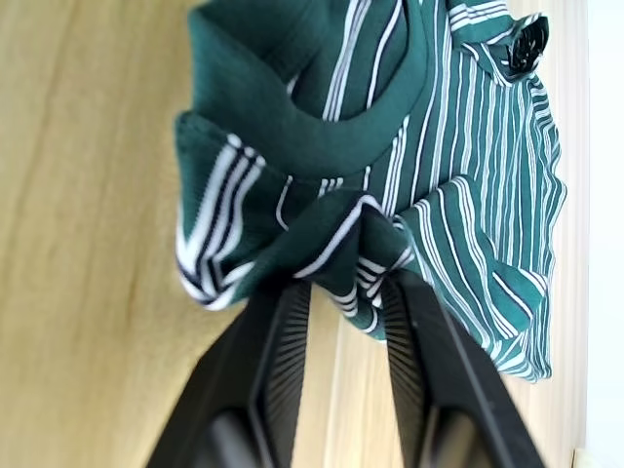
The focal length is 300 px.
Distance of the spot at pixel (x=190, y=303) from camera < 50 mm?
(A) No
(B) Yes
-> A
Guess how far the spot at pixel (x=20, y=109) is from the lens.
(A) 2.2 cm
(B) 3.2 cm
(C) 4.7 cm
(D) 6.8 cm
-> D
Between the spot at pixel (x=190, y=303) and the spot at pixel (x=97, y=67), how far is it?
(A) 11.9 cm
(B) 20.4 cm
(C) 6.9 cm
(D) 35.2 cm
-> C
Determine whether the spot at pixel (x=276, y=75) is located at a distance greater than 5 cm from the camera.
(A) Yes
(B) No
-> A
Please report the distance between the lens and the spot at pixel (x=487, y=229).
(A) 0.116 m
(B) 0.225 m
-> B
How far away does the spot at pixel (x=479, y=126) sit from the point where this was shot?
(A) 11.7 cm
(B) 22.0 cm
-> B
